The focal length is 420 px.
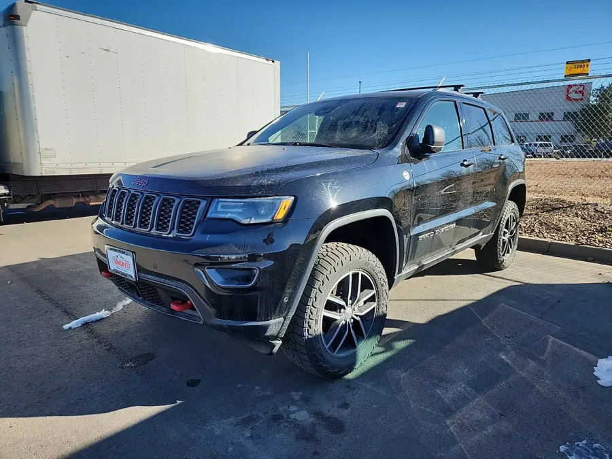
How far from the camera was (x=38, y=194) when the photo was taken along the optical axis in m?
7.89

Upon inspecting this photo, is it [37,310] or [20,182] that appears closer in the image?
[37,310]

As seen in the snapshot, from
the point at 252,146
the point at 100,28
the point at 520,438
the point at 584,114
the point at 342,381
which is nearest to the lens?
the point at 520,438

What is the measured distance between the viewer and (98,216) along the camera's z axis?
308cm

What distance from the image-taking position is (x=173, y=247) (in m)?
2.26

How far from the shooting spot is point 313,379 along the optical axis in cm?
280

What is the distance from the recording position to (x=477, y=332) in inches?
136

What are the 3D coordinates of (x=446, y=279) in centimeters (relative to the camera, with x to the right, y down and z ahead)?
(162, 57, 486)

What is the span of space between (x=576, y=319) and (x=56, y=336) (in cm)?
438

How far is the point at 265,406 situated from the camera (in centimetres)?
251

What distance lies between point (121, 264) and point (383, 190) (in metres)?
1.73

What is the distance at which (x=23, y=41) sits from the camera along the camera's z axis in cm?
669

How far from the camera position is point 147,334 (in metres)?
3.43

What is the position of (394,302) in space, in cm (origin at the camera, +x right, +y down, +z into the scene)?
(86, 72, 411)

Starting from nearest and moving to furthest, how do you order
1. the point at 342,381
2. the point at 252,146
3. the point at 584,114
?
the point at 342,381 < the point at 252,146 < the point at 584,114

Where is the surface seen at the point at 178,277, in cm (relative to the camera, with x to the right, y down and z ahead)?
(-69, 26, 228)

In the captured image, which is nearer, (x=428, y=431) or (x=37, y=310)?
(x=428, y=431)

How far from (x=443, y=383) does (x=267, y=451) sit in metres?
1.24

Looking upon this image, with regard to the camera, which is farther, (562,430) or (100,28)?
(100,28)

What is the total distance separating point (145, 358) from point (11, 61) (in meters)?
6.39

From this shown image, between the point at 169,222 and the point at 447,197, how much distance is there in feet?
7.44

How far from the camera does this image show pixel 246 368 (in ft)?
9.59

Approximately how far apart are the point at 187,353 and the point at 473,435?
199cm
